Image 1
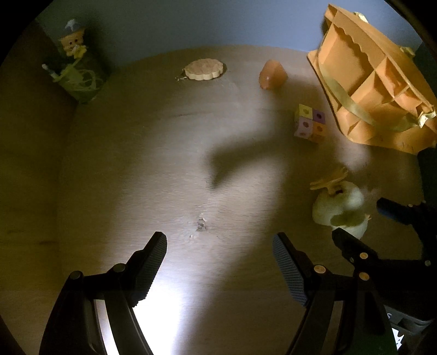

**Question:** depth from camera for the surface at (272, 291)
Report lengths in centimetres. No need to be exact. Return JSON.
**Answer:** {"result_cm": 16}

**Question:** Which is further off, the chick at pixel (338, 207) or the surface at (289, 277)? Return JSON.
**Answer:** {"result": "chick at pixel (338, 207)"}

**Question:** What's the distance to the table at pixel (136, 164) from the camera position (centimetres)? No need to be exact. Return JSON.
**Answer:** {"result_cm": 20}

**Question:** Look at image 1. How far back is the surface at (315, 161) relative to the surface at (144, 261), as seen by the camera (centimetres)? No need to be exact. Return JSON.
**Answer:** {"result_cm": 11}

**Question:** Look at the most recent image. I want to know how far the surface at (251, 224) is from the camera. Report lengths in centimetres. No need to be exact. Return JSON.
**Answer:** {"result_cm": 18}

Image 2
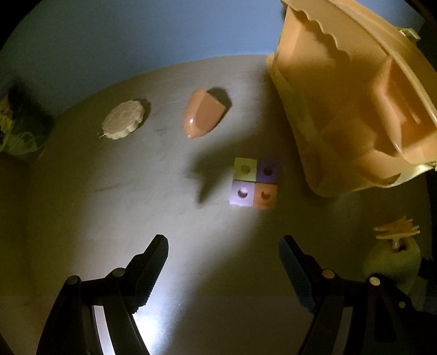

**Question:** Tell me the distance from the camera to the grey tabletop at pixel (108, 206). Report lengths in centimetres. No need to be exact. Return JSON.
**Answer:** {"result_cm": 19}

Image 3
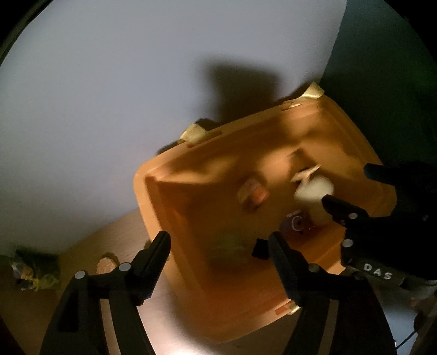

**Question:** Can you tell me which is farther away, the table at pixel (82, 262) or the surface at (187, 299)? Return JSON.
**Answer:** {"result": "table at pixel (82, 262)"}

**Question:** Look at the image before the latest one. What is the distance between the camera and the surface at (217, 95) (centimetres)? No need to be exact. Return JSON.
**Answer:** {"result_cm": 21}

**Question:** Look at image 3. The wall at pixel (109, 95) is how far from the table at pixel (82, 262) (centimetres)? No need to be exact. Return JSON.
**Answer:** {"result_cm": 38}

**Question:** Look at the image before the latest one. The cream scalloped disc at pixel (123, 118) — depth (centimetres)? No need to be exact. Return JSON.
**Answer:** {"result_cm": 20}

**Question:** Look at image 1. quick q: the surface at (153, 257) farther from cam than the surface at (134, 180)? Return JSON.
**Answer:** {"result": false}

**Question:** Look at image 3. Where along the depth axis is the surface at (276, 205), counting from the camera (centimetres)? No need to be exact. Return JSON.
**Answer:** {"result_cm": 28}

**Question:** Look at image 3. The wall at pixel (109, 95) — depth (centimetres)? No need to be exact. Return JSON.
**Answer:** {"result_cm": 11}

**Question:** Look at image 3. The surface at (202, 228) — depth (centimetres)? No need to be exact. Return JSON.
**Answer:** {"result_cm": 27}

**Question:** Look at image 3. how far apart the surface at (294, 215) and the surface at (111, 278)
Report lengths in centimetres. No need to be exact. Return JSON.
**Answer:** {"result_cm": 27}

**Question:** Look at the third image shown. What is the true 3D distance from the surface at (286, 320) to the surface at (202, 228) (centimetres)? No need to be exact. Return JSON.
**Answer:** {"result_cm": 24}

